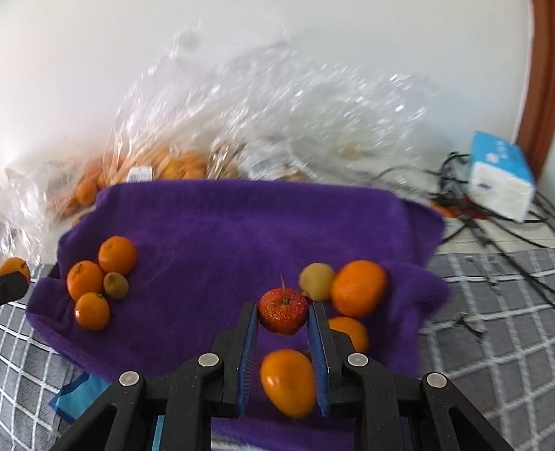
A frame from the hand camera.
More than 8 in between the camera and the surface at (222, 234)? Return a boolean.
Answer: True
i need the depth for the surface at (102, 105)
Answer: The camera's distance to the surface at (102, 105) comes out to 13.3 in.
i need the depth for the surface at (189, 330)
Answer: The photo places the surface at (189, 330) at a depth of 7.0 in.
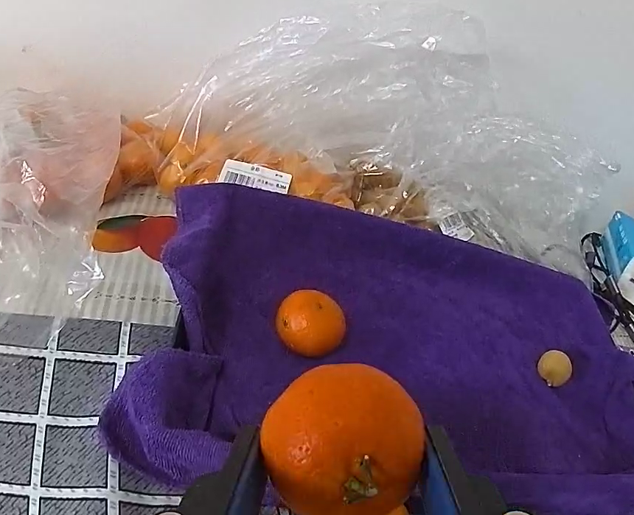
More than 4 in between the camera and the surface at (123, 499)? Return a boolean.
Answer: True
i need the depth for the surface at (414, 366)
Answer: The camera's distance to the surface at (414, 366) comes out to 11.1 in.
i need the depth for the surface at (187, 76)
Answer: The photo places the surface at (187, 76) at a depth of 15.2 in.
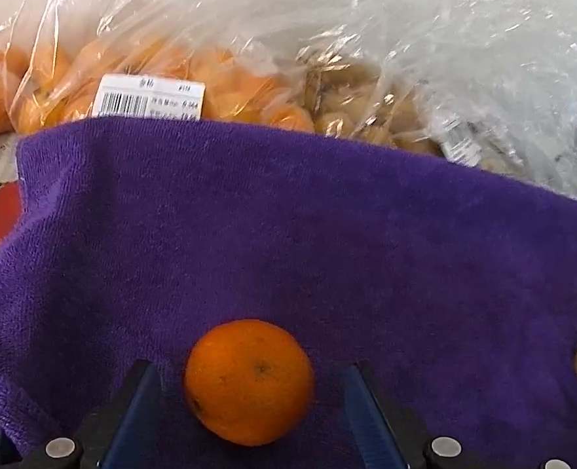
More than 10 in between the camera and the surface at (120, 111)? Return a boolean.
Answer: False
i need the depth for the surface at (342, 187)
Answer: The camera's distance to the surface at (342, 187) comes out to 7.3 in.
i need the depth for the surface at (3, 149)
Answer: The photo places the surface at (3, 149) at a depth of 7.4 in.
